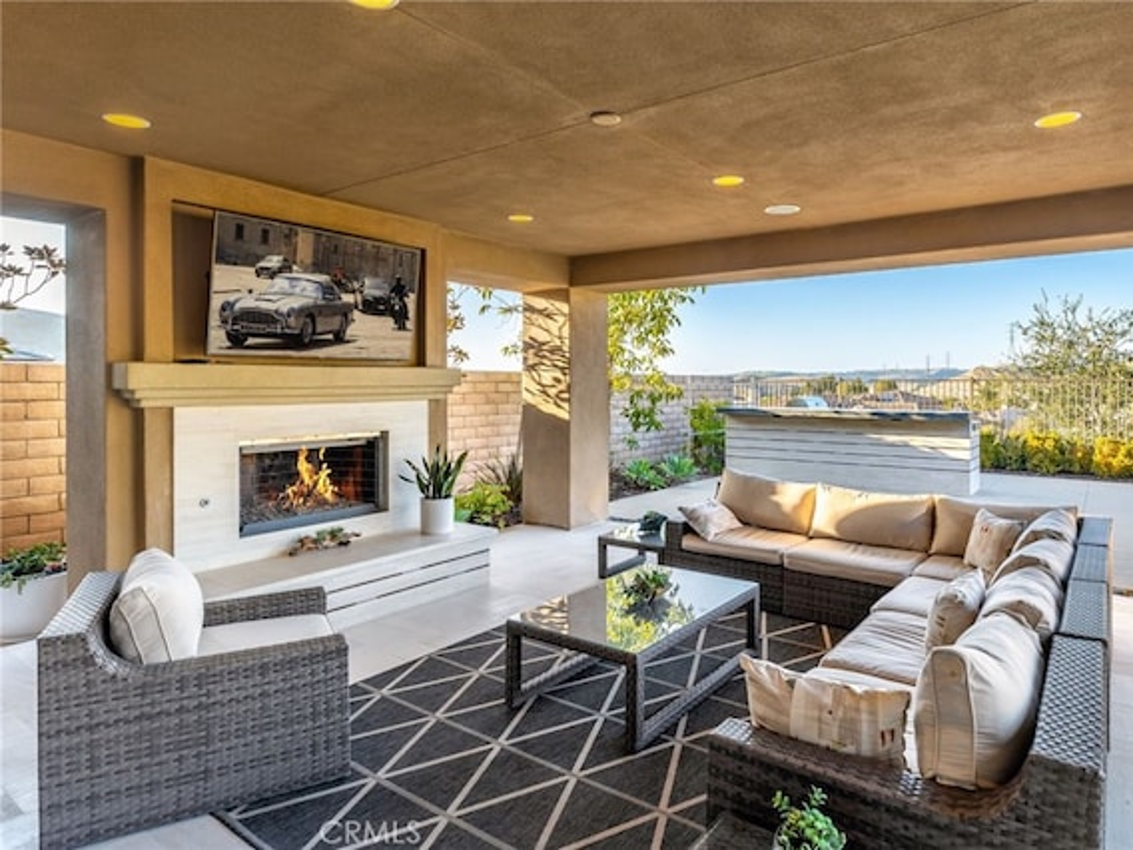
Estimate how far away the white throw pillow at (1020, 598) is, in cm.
252.7
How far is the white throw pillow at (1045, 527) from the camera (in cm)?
372.5
